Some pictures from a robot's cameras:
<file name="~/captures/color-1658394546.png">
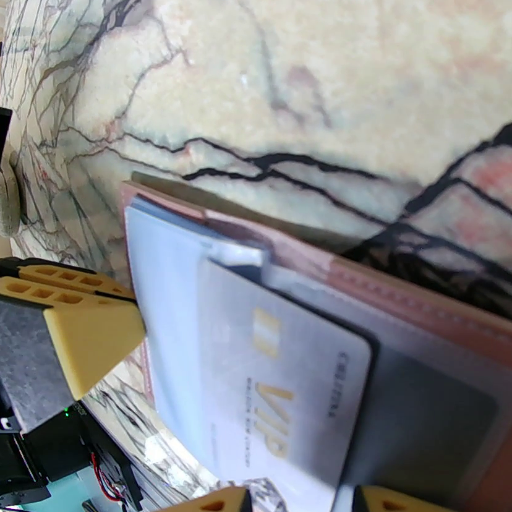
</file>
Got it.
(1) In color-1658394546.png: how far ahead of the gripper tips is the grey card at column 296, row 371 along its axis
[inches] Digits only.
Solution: 0.6
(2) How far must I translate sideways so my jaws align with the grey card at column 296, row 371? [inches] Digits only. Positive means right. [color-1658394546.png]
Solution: -0.2
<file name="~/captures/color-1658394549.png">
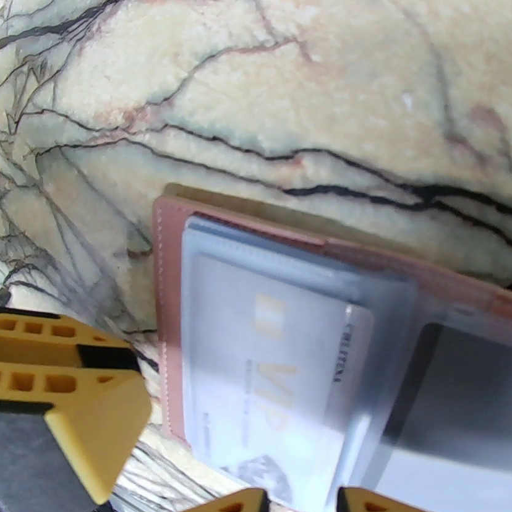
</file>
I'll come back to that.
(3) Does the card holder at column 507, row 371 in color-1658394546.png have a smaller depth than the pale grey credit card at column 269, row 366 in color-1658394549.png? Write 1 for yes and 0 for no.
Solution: 1
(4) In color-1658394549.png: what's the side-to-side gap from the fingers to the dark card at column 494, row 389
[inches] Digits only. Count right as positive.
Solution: +1.7
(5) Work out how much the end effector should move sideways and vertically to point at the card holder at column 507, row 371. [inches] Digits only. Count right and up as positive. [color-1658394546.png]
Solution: +1.3, +1.5
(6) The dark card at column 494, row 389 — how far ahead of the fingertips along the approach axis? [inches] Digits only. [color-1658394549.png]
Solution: 0.4
